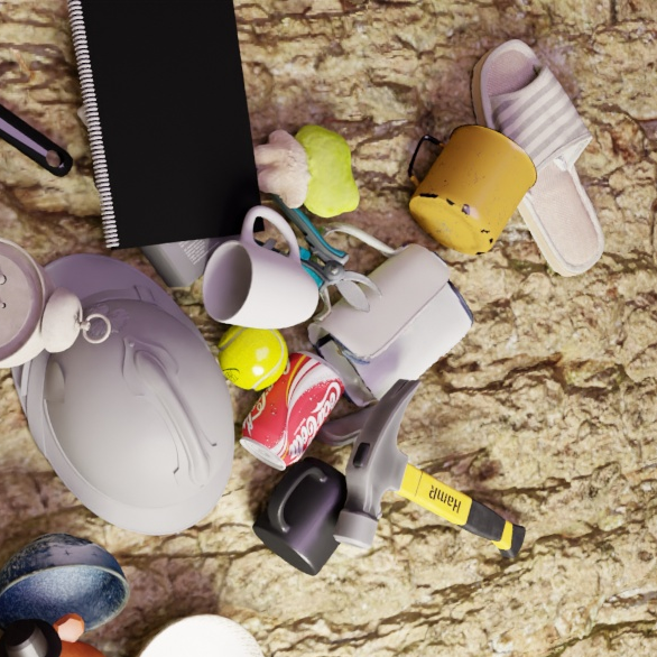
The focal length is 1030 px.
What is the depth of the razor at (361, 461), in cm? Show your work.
Opposite edges: (372, 404), (372, 520)
Physical span parallel to the image plane ≈ 11.9 cm
Span in pixels = 520 - 404 = 116 px
Depth = focal length · physical span / span in pixels = 1030 · 11.9 / 116 = 105.7 cm
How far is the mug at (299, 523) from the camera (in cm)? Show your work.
Opposite edges: (336, 469), (278, 556)
Physical span parallel to the image plane ≈ 9.9 cm
Span in pixels = √((336 - 278)² + (556 - 469)²) = 105 px
Depth = focal length · physical span / span in pixels = 1030 · 9.9 / 105 = 97.1 cm
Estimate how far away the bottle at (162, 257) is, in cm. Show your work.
Opposite edges: (77, 111), (219, 245)
Physical span parallel to the image plane ≈ 17.3 cm
Span in pixels = √((219 - 77)² + (245 - 111)²) = 195 px
Depth = focal length · physical span / span in pixels = 1030 · 17.3 / 195 = 91.4 cm
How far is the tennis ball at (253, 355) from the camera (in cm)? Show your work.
Opposite edges: (217, 358), (289, 358)
Physical span parallel to the image plane ≈ 6.7 cm
Span in pixels = 289 - 217 = 72 px
Depth = focal length · physical span / span in pixels = 1030 · 6.7 / 72 = 95.8 cm
